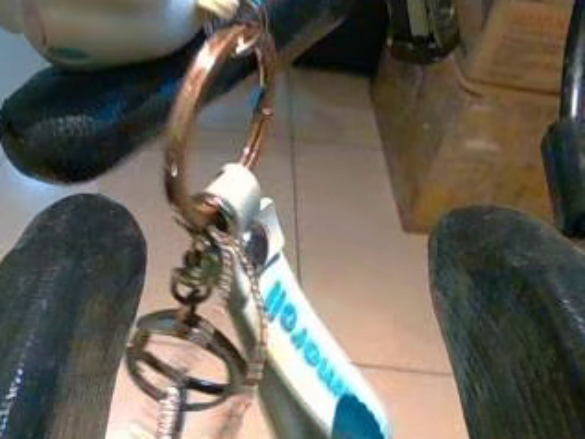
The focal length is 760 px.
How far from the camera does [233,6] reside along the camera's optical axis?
0.101 m

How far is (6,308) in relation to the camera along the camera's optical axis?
7.0 cm

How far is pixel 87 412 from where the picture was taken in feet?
0.241

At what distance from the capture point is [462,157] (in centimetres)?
115.8

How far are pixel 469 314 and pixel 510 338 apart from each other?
1.0 cm

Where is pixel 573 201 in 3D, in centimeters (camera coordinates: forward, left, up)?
(17.3, -6.2, 0.4)

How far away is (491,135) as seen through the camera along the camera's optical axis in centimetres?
112.8

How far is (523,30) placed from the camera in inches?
40.68

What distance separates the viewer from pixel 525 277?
81mm

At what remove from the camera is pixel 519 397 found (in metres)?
0.078

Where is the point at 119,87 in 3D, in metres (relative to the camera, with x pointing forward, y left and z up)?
(0.097, 0.023, 0.018)

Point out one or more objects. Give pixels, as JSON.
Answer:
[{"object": "brass ring", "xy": [216, 120]}]

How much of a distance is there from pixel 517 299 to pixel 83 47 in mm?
59
